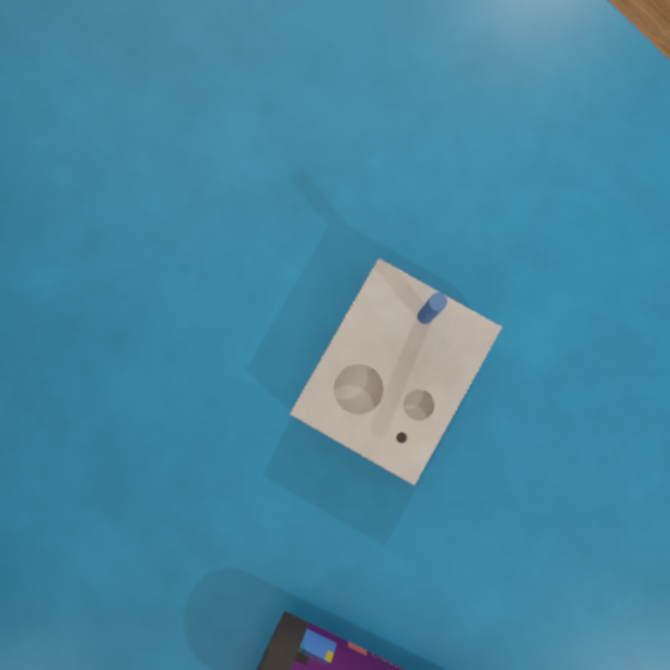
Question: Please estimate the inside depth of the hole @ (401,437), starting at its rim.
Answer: ~12 millimeters

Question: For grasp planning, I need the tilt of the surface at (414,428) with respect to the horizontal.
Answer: ~0 degrees

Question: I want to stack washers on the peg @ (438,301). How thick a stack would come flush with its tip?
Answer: ~66 millimeters

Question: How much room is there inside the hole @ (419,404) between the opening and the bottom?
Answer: ~9 millimeters

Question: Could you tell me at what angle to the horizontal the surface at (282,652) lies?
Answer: ~31 degrees

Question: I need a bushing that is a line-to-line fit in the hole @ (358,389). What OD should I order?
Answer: ~30 millimeters

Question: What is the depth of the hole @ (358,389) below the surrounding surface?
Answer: ~13 millimeters

